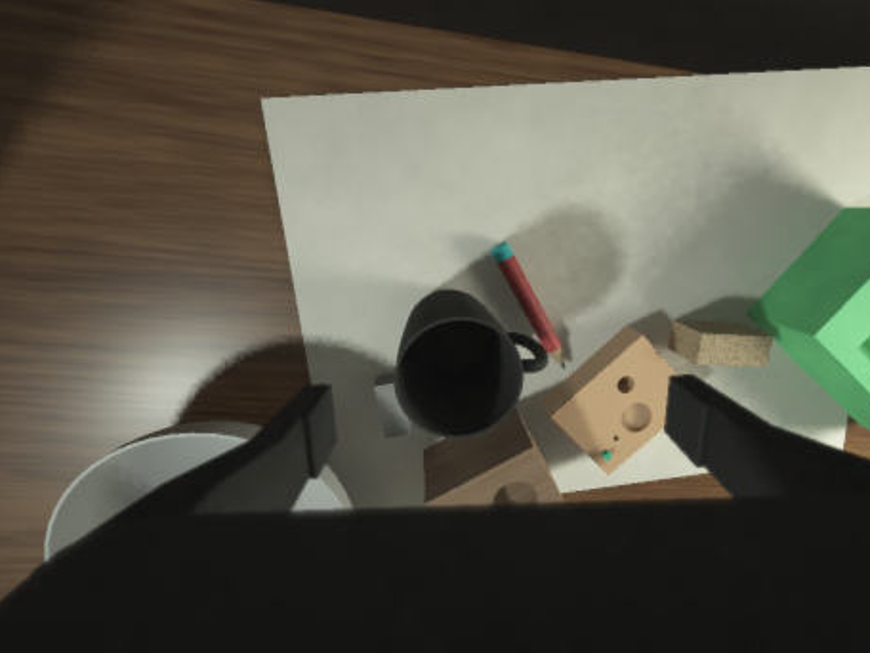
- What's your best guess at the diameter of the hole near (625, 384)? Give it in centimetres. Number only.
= 1.6
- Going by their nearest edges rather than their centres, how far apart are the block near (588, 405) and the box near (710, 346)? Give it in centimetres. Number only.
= 1.5
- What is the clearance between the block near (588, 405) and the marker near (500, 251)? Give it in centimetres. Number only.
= 1.3
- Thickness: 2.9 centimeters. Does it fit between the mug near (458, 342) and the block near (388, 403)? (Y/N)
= N
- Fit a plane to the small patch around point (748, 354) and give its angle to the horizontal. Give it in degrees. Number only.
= 0
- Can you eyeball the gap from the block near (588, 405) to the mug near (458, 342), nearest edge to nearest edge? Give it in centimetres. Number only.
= 6.6
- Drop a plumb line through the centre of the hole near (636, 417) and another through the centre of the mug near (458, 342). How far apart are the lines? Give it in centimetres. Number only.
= 18.6
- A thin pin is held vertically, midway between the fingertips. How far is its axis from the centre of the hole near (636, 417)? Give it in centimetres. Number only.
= 21.6
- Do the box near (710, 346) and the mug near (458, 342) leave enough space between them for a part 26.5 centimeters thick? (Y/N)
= N
